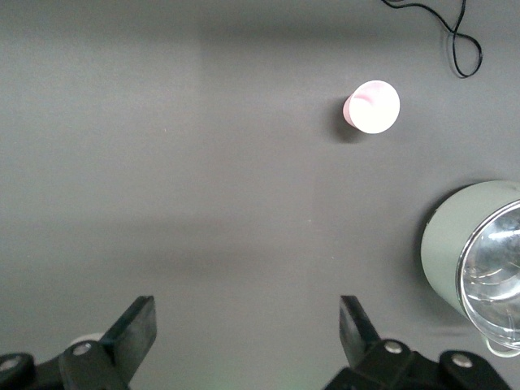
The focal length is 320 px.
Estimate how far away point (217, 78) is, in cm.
53.8
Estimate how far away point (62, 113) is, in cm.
55.3
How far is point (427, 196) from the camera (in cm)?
57.4
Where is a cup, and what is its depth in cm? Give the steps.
Pixel: (370, 110)
Endpoints: (354, 126), (393, 88)
Size in pixels = √((393 − 354)² + (126 − 88)²) = 54 px
Physical size ≈ 7.8 cm
Depth = focal length × physical size ÷ size in pixels = 320 × 7.8 ÷ 54 = 46.2 cm
